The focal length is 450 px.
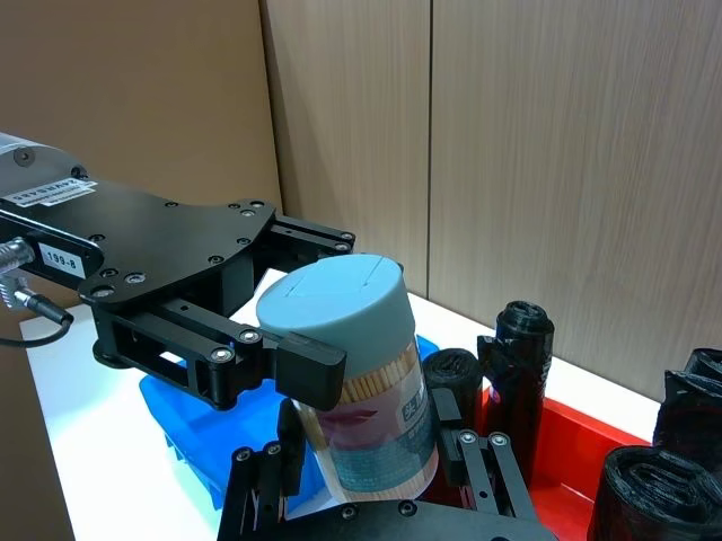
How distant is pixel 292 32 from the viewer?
74.5 centimetres

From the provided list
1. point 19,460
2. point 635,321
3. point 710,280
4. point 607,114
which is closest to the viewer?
point 710,280

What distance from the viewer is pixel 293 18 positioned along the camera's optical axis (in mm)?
733

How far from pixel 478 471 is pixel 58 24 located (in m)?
0.785

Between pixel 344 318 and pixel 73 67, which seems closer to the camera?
pixel 344 318

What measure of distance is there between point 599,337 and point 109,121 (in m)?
0.754

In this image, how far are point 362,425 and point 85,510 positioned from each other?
358mm

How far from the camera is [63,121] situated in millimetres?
657

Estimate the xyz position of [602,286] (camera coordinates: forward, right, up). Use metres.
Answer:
(0.466, 0.257, -0.017)

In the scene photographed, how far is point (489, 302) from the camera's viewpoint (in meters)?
0.590

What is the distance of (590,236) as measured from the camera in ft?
1.515

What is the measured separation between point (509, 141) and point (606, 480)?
1.318 feet

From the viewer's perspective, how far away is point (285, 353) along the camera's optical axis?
131 mm

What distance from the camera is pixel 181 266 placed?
0.145 meters

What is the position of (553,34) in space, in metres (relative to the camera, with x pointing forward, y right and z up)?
(0.437, 0.193, 0.235)

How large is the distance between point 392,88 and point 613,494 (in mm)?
559

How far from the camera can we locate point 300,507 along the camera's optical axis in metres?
0.357

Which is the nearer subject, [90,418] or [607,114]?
[607,114]

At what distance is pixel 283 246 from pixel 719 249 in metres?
0.391

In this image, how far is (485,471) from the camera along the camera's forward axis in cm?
12.6

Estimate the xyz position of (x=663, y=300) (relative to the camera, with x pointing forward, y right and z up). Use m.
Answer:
(0.423, 0.293, -0.028)

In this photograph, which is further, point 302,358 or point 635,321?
point 635,321

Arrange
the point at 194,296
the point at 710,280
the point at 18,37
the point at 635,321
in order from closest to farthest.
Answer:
the point at 194,296 < the point at 710,280 < the point at 635,321 < the point at 18,37
